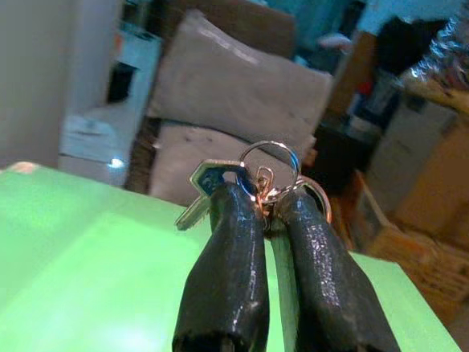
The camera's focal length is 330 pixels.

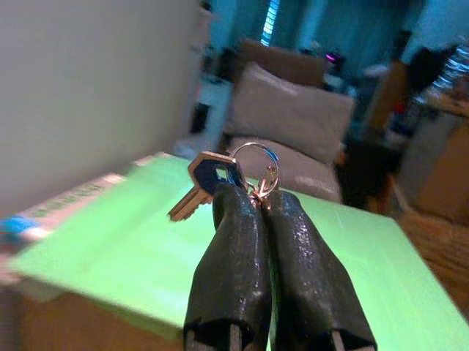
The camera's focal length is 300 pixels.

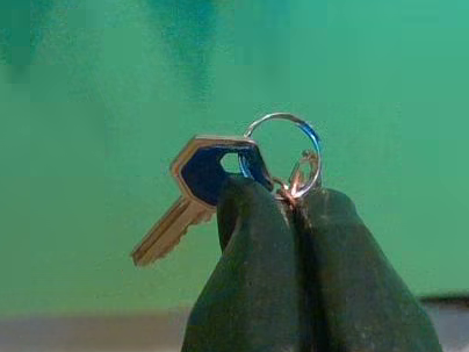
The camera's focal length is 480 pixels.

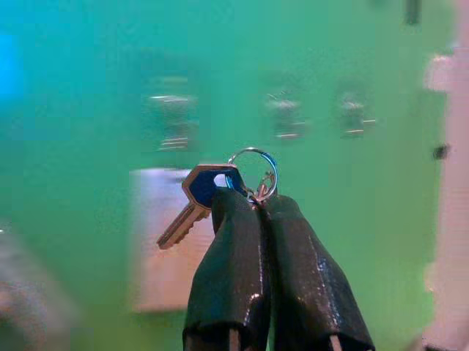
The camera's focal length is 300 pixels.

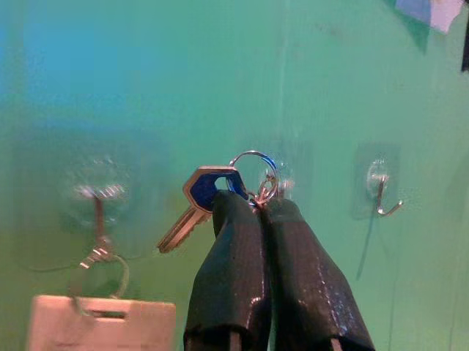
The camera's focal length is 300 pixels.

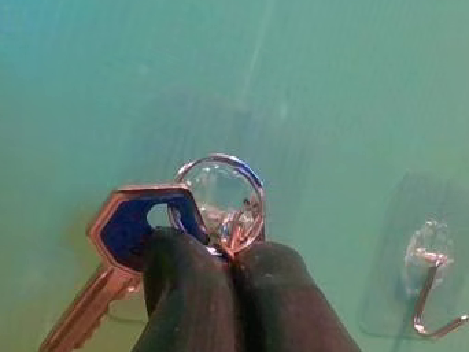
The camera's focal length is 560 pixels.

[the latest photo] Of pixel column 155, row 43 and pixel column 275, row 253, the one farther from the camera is pixel column 155, row 43.
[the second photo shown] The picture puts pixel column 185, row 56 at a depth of 826 millimeters.
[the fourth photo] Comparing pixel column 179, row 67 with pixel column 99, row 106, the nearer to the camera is pixel column 99, row 106.
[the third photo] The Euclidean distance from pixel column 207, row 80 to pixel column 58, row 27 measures 73 millimeters.
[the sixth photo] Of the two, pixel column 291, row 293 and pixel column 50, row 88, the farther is pixel column 50, row 88.
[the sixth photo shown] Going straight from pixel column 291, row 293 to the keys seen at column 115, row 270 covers 49 millimeters.
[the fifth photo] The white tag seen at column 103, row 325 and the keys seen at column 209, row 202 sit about 69 millimeters from each other.
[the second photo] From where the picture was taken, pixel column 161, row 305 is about 349 millimeters away.
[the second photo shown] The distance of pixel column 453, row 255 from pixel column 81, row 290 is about 1167 millimeters.
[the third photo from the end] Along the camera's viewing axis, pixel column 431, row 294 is 444 millimeters out.
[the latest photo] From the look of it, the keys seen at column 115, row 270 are 113 millimeters from the camera.
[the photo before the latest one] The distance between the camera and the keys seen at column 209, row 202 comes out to 111 millimeters.
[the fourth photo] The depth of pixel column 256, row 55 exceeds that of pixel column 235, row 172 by 97 millimeters.
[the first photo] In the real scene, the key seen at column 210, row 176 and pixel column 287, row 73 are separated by 768 millimeters, point to point.
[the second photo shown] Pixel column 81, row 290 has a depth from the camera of 342 millimeters.
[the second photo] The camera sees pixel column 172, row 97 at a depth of 815 millimeters.
